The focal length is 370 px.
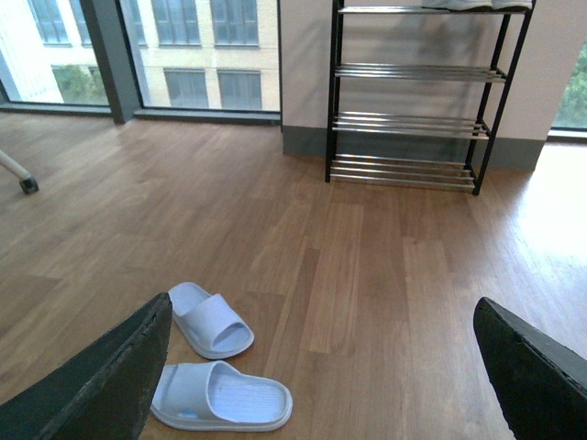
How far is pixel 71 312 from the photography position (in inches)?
30.62

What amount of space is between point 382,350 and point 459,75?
0.878 metres

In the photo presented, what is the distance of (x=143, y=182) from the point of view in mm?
1289

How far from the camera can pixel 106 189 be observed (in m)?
1.253

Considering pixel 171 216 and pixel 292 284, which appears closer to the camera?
pixel 292 284

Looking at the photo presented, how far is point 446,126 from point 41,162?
1.561 metres

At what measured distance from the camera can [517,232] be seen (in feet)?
3.263

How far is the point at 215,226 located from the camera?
1045 mm

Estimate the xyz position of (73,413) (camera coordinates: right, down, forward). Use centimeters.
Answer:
(-3.7, 3.2, 6.1)

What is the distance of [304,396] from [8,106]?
2365 millimetres

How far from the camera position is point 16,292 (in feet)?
2.722

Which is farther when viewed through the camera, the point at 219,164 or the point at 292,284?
the point at 219,164

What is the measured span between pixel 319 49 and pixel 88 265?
3.219 feet

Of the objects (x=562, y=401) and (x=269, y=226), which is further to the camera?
(x=269, y=226)

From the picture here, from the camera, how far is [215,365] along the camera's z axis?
59.4cm

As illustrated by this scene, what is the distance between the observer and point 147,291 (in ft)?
2.712

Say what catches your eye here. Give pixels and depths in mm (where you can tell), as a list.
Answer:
- rack (413, 120)
- shoes (212, 319): 677 mm

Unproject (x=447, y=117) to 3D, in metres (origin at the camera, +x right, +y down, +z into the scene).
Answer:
(0.538, -0.375, 1.276)
